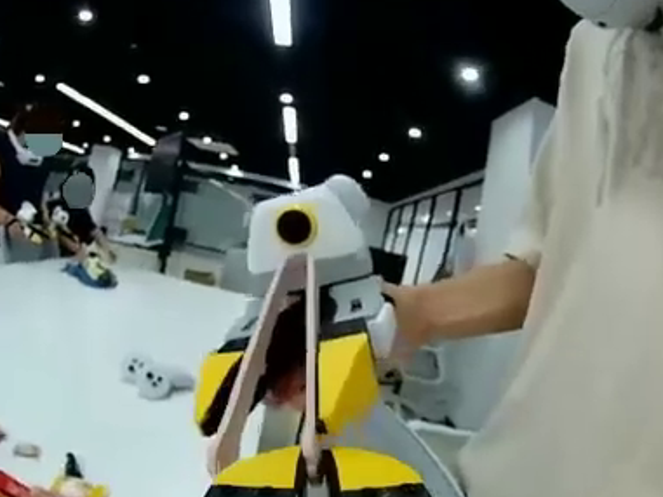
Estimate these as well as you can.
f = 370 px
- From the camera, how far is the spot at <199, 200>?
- 540 cm
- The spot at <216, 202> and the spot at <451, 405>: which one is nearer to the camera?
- The spot at <451, 405>
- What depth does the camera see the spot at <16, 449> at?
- 29 cm
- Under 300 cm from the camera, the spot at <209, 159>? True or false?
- False
